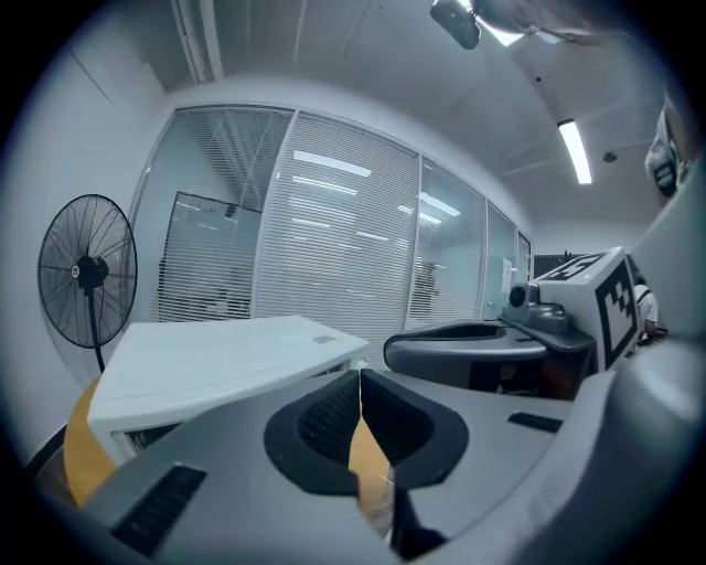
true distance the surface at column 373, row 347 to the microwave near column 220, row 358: 1122 mm
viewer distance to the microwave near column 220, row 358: 174 mm
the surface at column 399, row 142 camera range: 1136 mm
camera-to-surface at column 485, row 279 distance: 1623 mm
